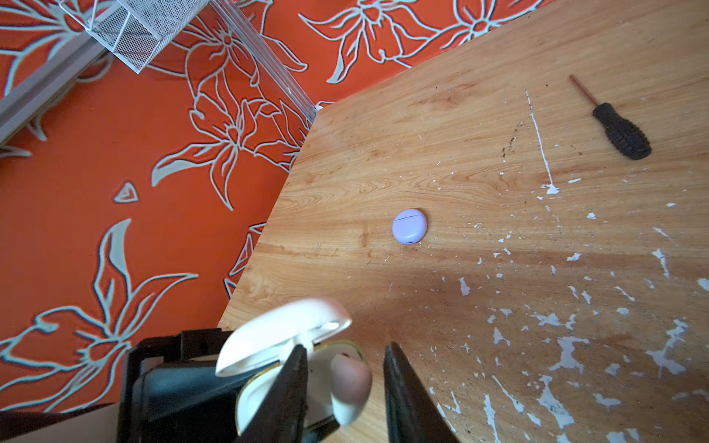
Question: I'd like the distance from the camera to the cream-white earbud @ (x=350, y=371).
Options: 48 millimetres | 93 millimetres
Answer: 93 millimetres

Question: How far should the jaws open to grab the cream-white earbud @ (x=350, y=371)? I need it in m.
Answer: 0.015 metres.

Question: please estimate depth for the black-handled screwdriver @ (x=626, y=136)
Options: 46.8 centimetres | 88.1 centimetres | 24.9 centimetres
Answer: 24.9 centimetres

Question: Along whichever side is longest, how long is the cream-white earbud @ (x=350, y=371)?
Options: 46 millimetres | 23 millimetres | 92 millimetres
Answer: 23 millimetres

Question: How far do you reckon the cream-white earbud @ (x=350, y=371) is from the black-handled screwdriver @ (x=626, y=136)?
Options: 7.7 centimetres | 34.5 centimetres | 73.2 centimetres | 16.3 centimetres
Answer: 34.5 centimetres

